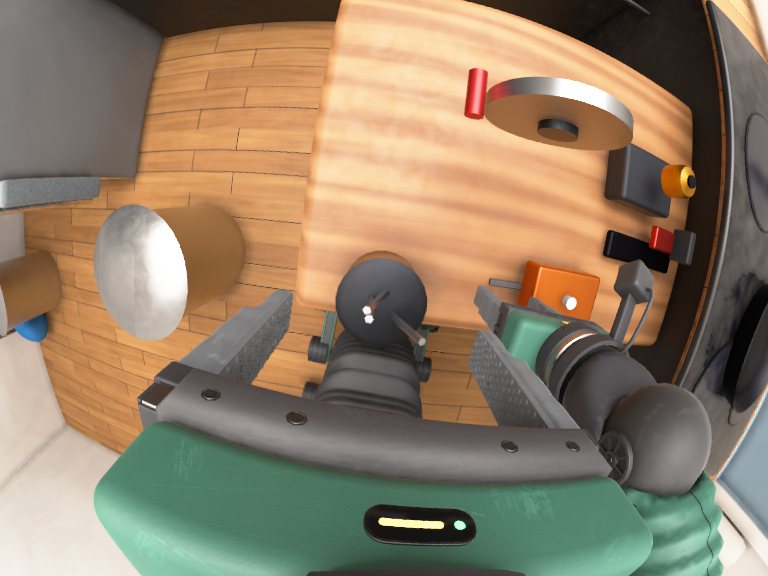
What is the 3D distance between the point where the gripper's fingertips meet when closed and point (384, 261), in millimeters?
166

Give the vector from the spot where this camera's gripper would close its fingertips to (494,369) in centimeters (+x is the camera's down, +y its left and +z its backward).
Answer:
(1.6, -5.6, 3.4)

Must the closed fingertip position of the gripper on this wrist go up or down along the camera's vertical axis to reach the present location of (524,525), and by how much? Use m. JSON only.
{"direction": "down", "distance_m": 0.018}

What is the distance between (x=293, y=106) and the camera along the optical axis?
3.426 feet

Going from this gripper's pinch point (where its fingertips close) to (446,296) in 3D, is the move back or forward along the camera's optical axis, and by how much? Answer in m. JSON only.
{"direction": "forward", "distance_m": 0.245}

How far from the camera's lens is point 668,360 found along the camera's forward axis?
439 millimetres

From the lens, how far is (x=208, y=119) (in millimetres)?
1041

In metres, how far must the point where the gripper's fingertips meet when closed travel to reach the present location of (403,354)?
0.616

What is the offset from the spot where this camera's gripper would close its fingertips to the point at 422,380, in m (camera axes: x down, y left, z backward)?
(0.284, -0.129, -0.844)

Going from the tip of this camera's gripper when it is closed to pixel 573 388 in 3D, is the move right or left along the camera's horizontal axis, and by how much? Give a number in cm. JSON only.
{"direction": "right", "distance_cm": 11.9}

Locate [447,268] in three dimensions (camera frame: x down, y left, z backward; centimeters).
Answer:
(-2.6, -8.5, -41.9)

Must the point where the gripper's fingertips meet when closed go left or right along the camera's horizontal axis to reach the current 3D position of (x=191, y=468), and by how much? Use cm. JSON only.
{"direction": "left", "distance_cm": 3.2}

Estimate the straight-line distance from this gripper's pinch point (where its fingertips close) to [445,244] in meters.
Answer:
0.254

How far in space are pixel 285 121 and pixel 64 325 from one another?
6.184 feet

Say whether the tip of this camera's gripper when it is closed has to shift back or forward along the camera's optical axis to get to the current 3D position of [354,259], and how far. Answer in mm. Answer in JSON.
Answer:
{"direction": "forward", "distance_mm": 231}

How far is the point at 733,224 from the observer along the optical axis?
0.817ft

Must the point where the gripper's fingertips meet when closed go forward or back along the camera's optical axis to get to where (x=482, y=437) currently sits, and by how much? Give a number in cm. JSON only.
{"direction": "back", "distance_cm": 11.5}

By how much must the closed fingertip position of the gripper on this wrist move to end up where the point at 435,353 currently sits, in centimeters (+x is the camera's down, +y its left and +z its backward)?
(25.1, -21.7, -112.4)

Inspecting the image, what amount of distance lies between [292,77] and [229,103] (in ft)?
0.913

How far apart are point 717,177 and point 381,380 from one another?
0.849 meters
